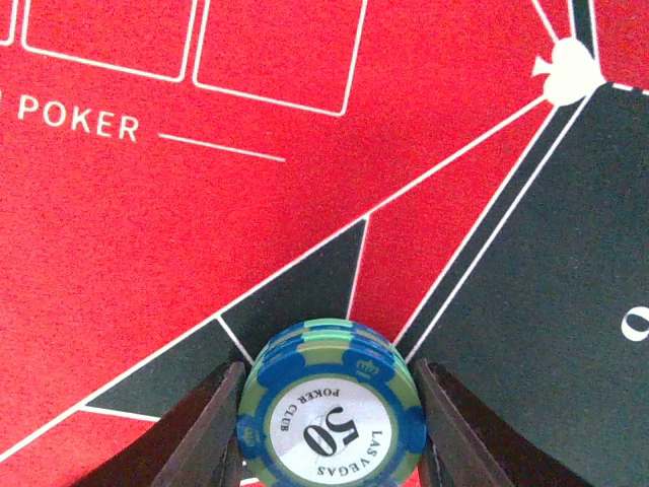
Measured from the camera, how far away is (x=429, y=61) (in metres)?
0.09

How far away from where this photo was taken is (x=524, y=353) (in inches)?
3.93

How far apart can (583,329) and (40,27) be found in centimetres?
14.6

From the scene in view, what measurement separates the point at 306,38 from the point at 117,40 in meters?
0.04

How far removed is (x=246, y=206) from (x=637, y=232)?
0.10 meters

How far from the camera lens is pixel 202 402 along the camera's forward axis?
0.07 metres

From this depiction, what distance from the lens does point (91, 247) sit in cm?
9.0

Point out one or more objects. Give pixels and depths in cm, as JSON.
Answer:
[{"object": "mat", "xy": [152, 254], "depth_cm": 9.2}]

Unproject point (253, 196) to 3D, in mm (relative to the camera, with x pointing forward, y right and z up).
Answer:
(92, -16, 11)

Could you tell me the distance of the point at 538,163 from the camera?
0.312 ft

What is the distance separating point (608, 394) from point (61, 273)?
0.14 m

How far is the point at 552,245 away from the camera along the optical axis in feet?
0.32

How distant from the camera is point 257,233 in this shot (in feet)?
0.30

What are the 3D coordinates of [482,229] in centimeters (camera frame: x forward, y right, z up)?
(9.6, 3.9, 0.3)

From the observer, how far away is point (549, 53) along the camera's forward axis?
9.3 cm
